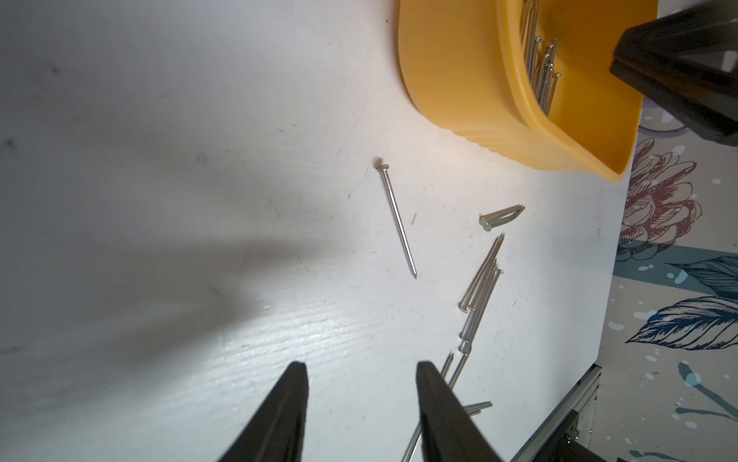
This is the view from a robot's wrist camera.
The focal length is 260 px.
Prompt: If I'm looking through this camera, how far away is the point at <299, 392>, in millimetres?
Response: 87 millimetres.

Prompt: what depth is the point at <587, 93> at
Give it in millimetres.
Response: 240 millimetres.

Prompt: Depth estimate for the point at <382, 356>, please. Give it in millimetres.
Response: 163 millimetres.

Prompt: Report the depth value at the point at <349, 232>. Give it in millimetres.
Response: 136 millimetres.

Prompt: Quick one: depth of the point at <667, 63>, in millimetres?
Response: 144 millimetres.

